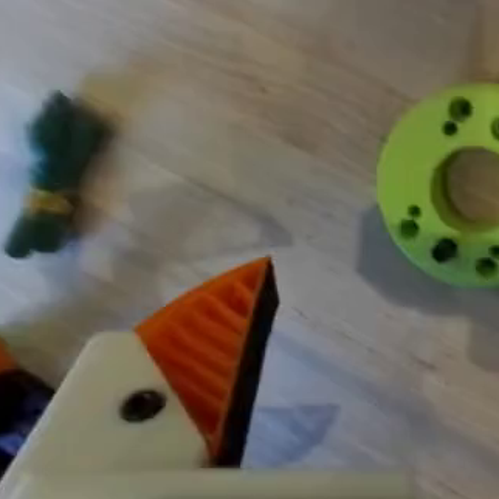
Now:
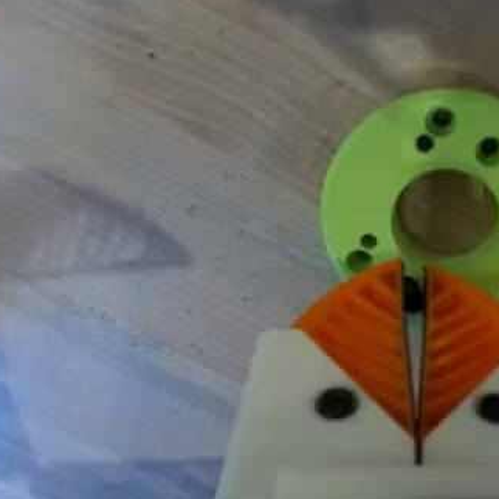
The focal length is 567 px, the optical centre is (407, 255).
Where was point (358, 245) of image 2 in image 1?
[407, 215]
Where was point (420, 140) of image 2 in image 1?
[446, 126]
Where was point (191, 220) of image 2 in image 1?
[292, 210]
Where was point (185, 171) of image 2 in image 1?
[287, 172]
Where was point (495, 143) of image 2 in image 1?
out of view
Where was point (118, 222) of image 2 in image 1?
[244, 215]
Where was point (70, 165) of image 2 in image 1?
[212, 174]
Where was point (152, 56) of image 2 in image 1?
[263, 90]
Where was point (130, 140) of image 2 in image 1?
[250, 152]
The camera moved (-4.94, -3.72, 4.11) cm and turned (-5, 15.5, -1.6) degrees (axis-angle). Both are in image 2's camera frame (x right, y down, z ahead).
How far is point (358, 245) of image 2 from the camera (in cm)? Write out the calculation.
In image 1: (407, 215)
Lens distortion: small
With the camera's turn undone = (407, 215) rotated by (5, -15.5, 1.6) degrees = (251, 160)
Parallax in x = 251 - 358 = -107 px
Pixels from centre = 251 - 407 = -156 px
Depth = (focal length · move right - pixels from centre · move ahead) / parallax = (567 · (-4.94) - (-156) · 4.11) / (-107) = (-2800.98 - (-641.16)) / (-107) = -2159.82 / (-107) = 20.2 cm
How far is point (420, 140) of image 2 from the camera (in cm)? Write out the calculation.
In image 1: (446, 126)
Lens distortion: small
With the camera's turn undone = (446, 126) rotated by (5, -15.5, 1.6) degrees = (294, 69)
Parallax in x = 294 - 420 = -126 px
Pixels from centre = 294 - 407 = -113 px
Depth = (focal length · move right - pixels from centre · move ahead) / parallax = (567 · (-4.94) - (-113) · 4.11) / (-126) = (-2800.98 - (-464.43)) / (-126) = -2336.55 / (-126) = 18.5 cm
